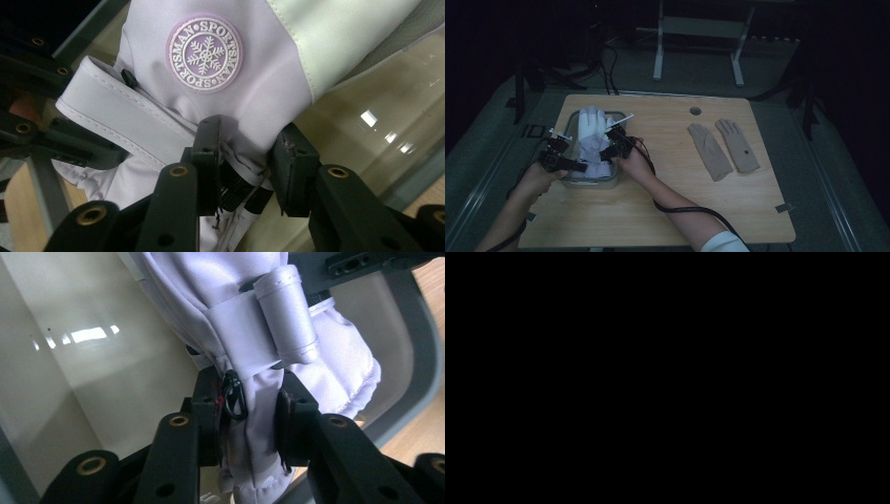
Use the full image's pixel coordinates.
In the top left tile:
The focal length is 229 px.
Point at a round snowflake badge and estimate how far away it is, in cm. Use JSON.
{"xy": [204, 54], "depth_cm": 8.6}
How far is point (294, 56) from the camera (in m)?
0.083
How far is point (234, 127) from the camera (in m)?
0.095
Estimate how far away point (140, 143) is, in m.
0.095
